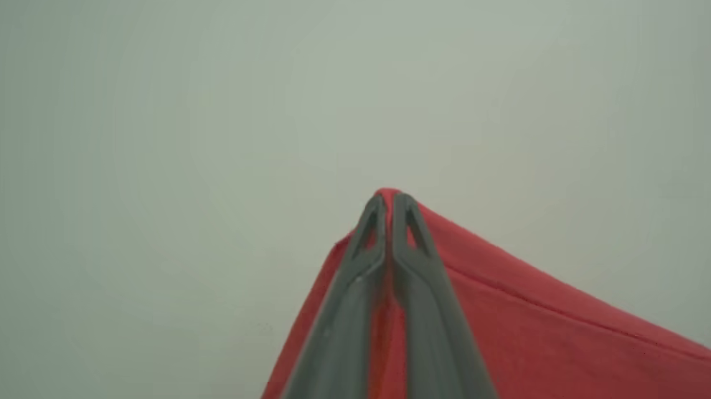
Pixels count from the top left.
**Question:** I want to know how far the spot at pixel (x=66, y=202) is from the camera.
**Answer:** Roughly 289 millimetres.

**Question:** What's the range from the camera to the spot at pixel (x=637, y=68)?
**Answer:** Roughly 412 millimetres.

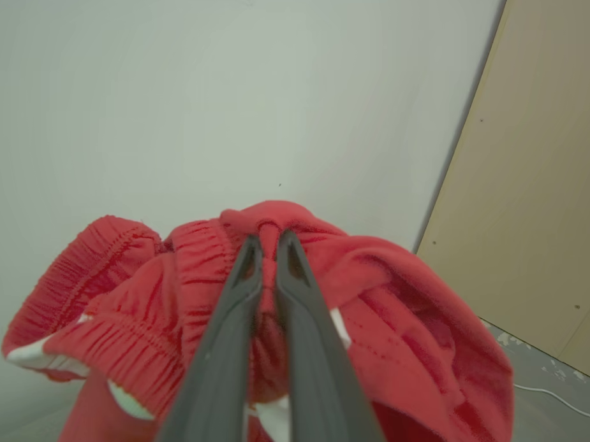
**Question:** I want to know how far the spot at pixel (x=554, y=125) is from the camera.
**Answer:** Roughly 825 millimetres.

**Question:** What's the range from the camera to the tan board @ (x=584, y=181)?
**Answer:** Roughly 798 millimetres.

